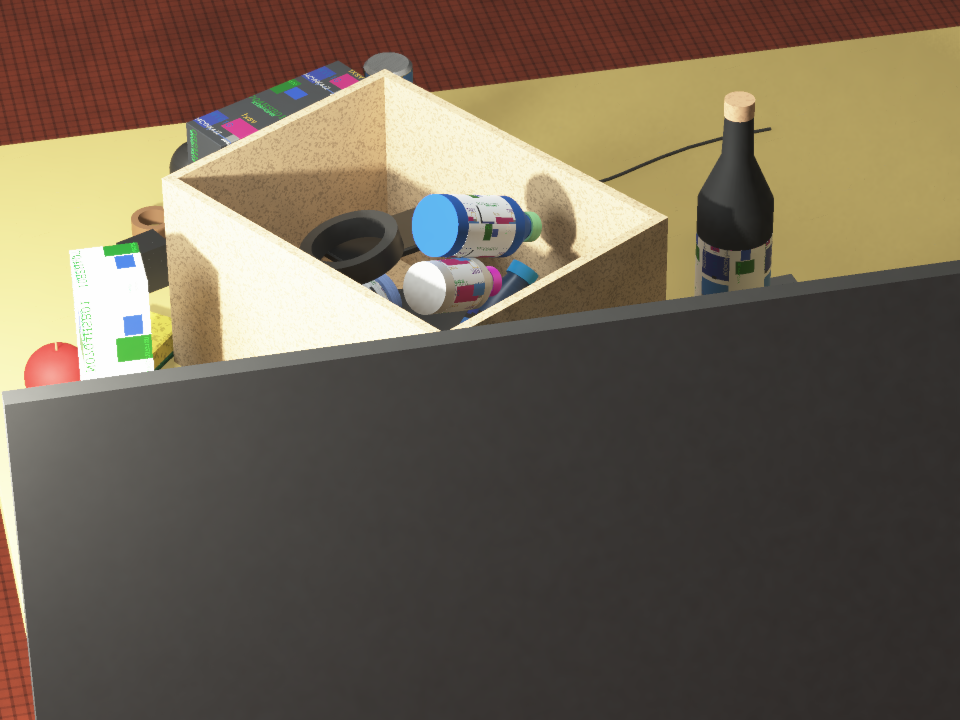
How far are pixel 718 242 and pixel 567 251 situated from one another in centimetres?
15.4

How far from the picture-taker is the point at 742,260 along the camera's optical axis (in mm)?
3538

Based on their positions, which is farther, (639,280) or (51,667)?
(639,280)

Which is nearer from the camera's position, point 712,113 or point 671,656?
point 671,656

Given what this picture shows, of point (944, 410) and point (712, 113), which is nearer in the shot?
point (944, 410)

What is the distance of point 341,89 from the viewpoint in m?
3.77

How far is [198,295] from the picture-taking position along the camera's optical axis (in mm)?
3558

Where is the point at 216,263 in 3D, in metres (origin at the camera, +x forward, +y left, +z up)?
(3.509, 0.258, 0.095)

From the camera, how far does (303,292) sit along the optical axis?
3.42m

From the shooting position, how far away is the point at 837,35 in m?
5.87

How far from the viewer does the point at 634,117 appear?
158.70 inches

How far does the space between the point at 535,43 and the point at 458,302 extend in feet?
8.07

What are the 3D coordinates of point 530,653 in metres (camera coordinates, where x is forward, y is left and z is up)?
(3.232, -0.046, -0.265)

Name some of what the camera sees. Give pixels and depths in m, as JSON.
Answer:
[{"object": "bottle", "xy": [734, 210], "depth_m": 3.509}]

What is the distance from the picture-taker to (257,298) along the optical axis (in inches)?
137.05

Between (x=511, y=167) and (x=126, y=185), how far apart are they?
53.8 centimetres

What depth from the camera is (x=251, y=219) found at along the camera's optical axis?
362.1 cm

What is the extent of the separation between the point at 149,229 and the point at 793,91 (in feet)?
2.54
